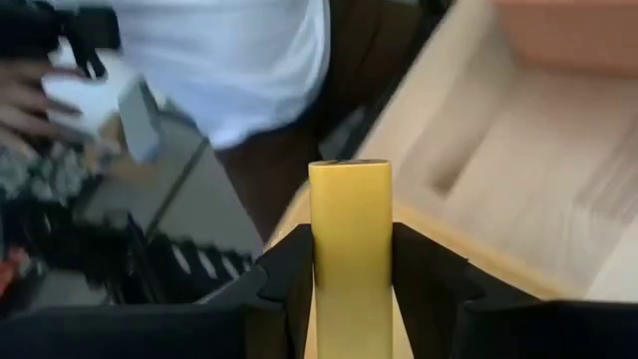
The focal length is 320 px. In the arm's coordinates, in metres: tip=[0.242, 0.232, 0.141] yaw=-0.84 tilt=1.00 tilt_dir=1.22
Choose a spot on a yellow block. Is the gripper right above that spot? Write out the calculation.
Yellow block: at (351, 184)
Where the gripper would land: (352, 235)
Offset right in the image: about 0.013 m
Offset up in the image: about 0.007 m
Image right, in the arm's axes = (cos(yaw), sin(yaw)) = (cos(-0.84), sin(-0.84)) = (0.667, -0.745)
Image up, in the arm's axes = (-sin(yaw), cos(yaw)) = (0.745, 0.667)
Move = offset right * image right + offset up * image up = 0.013 * (0.667, -0.745) + 0.007 * (0.745, 0.667) = (0.014, -0.005) m
New position = tip + move = (0.242, 0.232) + (0.014, -0.005) = (0.256, 0.227) m
Length of the move = sqrt(0.014^2 + (-0.005)^2) = 0.015 m
Lined up (within 0.02 m)? 0.015 < 0.02, so yes
